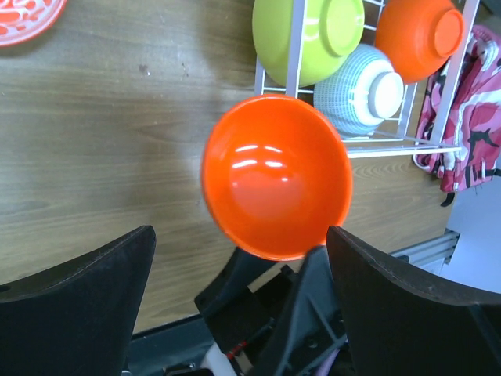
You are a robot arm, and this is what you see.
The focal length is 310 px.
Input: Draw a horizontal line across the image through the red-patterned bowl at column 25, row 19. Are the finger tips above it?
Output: No.
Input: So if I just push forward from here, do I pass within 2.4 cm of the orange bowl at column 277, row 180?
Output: no
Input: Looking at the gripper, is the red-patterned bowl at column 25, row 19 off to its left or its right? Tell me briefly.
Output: That's left.
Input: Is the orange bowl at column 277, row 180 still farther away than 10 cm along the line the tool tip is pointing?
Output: no
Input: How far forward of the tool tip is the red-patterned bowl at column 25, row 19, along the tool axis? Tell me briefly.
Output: 14 cm or so.
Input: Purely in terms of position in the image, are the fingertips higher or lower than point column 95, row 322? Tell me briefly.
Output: In the image, the fingertips appear higher than point column 95, row 322.
